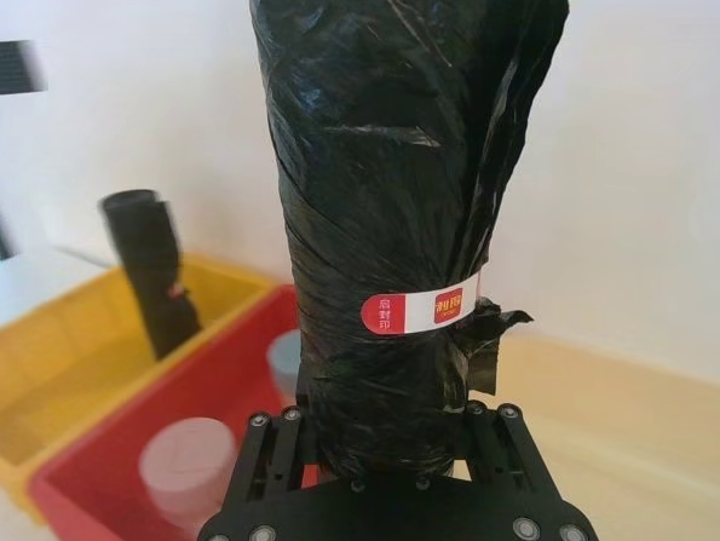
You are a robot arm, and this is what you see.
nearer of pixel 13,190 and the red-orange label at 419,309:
the red-orange label at 419,309
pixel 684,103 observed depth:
23.0cm
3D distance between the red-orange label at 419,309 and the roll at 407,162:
3.2cm
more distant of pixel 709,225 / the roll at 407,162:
pixel 709,225
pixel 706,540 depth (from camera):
28.3cm
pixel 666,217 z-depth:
25.8cm
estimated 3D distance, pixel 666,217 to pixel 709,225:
2.0cm
